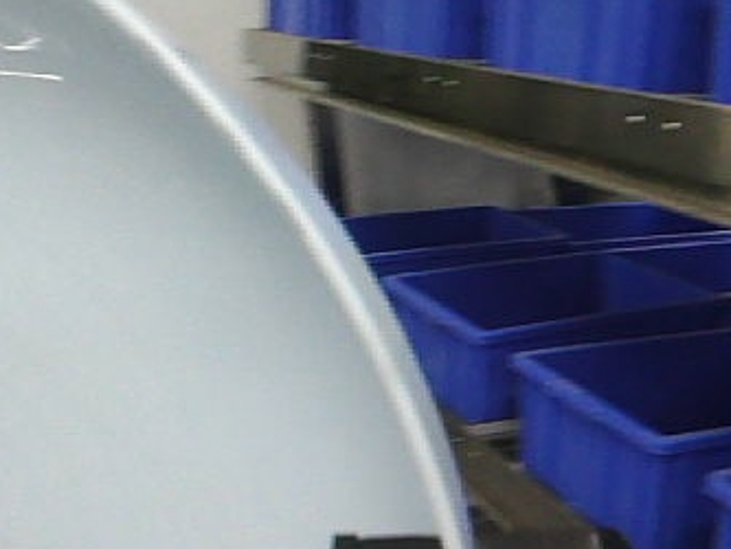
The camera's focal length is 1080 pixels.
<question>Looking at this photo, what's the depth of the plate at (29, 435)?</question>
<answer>0.5 feet.</answer>
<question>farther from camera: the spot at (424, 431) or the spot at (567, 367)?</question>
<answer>The spot at (567, 367).</answer>
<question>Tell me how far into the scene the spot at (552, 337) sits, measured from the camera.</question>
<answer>5.4 feet.</answer>
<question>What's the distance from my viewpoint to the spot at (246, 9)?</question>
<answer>7.0 feet.</answer>
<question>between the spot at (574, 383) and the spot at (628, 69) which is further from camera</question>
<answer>The spot at (574, 383).</answer>
